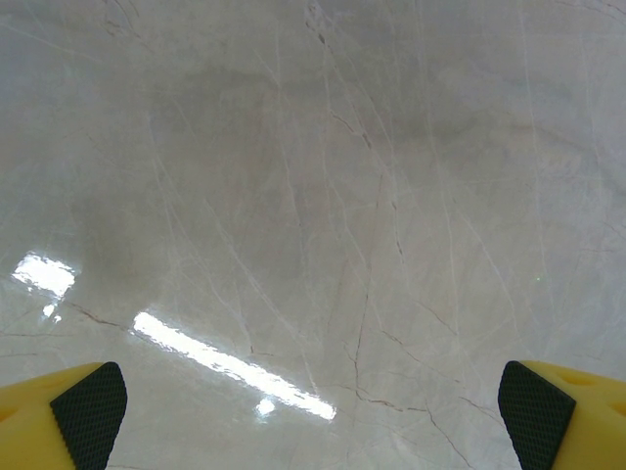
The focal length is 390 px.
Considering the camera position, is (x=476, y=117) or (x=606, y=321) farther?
(x=606, y=321)

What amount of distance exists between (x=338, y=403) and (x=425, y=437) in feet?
0.158

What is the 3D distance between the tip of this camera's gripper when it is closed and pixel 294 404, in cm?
5.8

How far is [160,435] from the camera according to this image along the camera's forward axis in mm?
133

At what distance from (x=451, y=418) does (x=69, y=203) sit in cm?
16.7

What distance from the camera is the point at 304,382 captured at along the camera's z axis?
0.464ft

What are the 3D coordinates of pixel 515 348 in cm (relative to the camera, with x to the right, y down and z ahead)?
(8.9, 4.8, 16.2)

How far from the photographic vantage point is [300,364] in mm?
139

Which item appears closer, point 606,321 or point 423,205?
point 423,205

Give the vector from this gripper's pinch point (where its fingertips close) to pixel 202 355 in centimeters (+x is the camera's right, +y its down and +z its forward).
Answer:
(-3.6, 0.5, 3.6)

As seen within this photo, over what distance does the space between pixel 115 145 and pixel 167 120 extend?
0.051 feet

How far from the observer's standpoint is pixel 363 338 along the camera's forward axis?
0.465ft

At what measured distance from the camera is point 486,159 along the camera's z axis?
0.132 meters

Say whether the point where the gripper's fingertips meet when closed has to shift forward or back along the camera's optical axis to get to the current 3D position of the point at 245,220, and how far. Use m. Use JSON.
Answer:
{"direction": "forward", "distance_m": 0.026}

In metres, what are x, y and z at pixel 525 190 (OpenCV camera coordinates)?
(0.080, -0.017, 0.140)

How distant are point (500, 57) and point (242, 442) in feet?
0.529

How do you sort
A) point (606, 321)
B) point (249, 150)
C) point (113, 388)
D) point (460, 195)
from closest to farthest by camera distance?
point (113, 388) → point (249, 150) → point (460, 195) → point (606, 321)

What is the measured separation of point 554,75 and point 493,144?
0.100 feet

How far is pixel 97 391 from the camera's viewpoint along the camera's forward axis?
0.272ft

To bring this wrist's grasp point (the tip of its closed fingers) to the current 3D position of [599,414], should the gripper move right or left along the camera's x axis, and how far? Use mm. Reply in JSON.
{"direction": "right", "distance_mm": 49}

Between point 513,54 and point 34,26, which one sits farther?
point 513,54

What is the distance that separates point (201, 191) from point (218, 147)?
14 mm

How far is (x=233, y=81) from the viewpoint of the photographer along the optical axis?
106mm

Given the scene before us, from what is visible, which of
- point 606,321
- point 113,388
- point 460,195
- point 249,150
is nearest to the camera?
point 113,388

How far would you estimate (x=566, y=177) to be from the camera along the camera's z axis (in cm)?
14.3

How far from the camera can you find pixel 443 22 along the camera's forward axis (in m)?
0.115

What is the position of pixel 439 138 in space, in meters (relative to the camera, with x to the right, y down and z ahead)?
(0.044, -0.032, 0.126)
